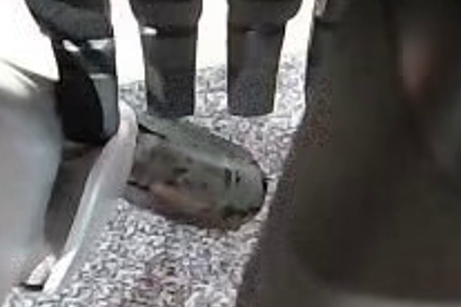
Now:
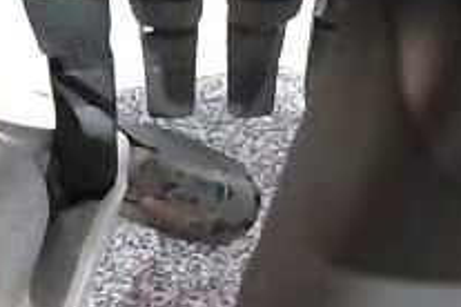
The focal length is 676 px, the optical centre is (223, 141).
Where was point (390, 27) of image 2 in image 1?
on the gripper
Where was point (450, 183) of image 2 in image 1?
on the gripper
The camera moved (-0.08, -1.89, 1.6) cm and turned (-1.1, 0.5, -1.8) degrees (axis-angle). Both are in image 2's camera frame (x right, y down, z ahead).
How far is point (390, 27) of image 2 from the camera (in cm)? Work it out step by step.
In image 1: it moves with the camera, so can't triangulate
Depth by eye ≈ 6.9 cm
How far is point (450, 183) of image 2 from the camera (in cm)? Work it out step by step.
In image 1: it moves with the camera, so can't triangulate
Depth by eye ≈ 6.8 cm
